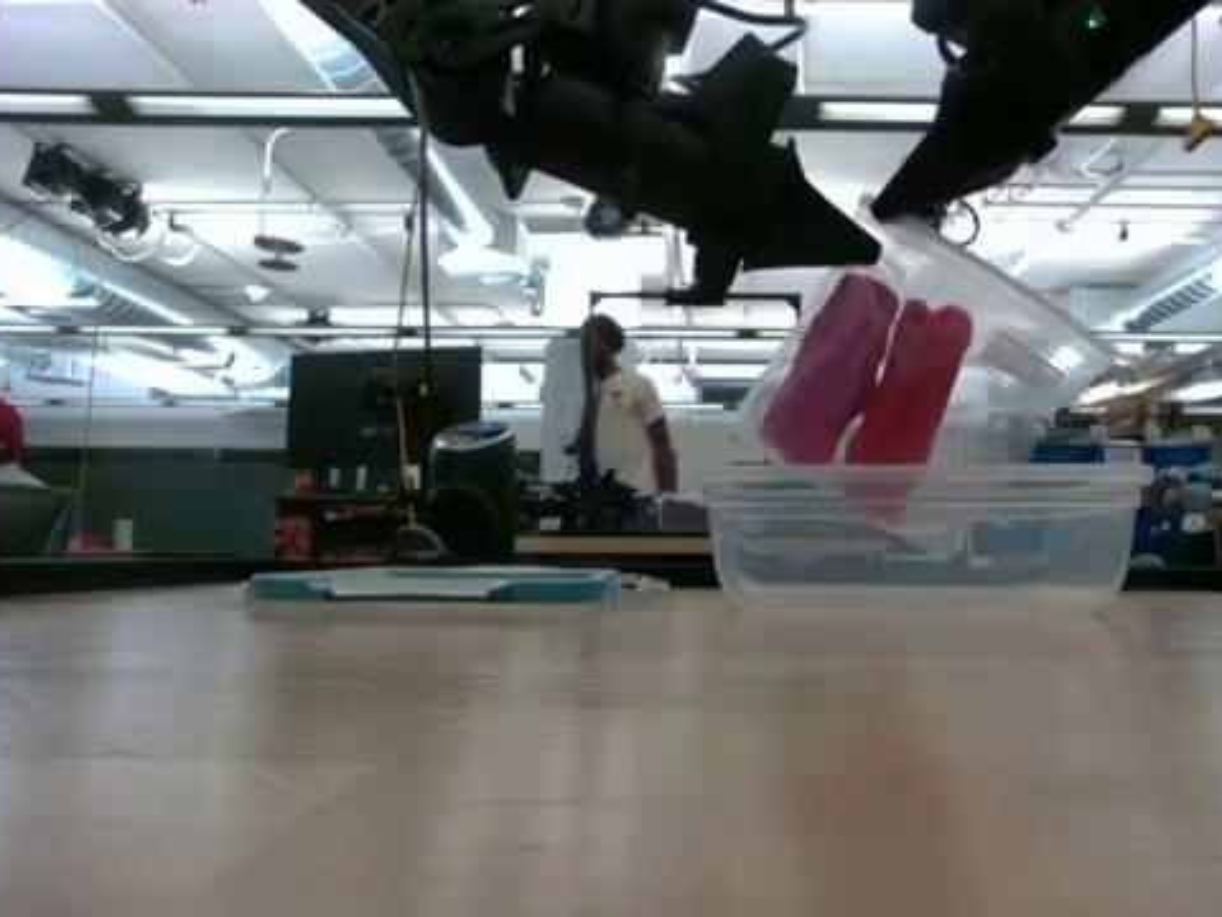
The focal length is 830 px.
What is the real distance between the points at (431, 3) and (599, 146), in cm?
11.0
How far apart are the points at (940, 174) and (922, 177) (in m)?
0.009
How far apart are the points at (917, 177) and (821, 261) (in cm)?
6.7
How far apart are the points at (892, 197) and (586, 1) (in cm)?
20.3
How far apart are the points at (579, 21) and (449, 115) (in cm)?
9.0
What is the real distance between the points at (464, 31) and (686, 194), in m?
0.139
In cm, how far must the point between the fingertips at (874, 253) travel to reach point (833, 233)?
2.9
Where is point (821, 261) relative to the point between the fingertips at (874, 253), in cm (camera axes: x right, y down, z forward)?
-3.0, 0.4, 0.0
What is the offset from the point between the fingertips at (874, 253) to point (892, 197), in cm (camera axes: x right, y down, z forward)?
0.7, -2.7, -1.4
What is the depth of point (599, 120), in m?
0.445
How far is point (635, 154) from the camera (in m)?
0.445
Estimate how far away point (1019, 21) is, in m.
0.362
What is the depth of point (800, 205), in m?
0.459
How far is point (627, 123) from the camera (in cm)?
44.5
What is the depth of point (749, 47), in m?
0.459
